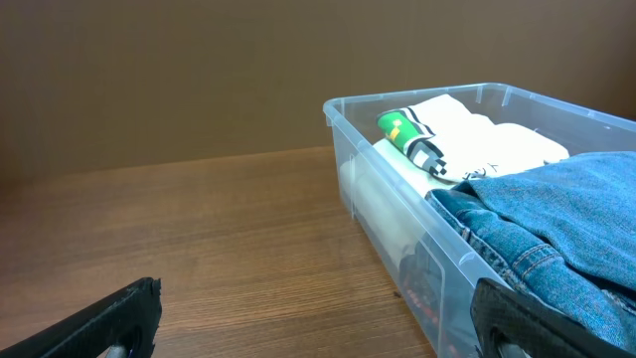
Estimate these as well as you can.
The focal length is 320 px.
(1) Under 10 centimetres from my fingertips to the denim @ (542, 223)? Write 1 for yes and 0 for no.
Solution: 0
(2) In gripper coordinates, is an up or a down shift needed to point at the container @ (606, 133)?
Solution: Move down.
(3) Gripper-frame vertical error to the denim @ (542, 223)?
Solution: Go 4.5 centimetres down.
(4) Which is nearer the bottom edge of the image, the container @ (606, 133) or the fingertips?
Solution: The fingertips are closer to the bottom edge than the container @ (606, 133).
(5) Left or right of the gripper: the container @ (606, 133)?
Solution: That's right.
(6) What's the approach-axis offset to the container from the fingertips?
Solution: 25.1 centimetres ahead.
